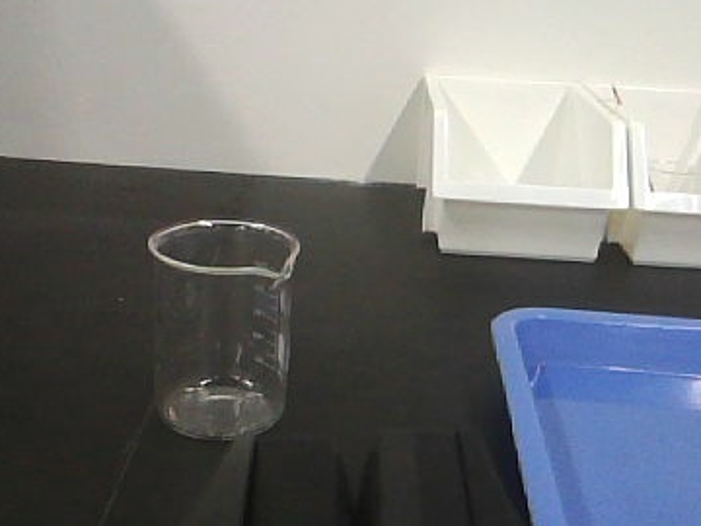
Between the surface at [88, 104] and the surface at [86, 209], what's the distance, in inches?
That's roughly 6.9in.
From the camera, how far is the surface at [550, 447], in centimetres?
Approximately 50.8cm.
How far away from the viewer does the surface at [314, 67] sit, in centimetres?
Around 95.0cm.
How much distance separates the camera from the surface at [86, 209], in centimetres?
The camera is 83.8cm from the surface at [86, 209].
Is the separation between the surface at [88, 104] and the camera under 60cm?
No
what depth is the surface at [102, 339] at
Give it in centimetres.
It's about 59.9cm away.
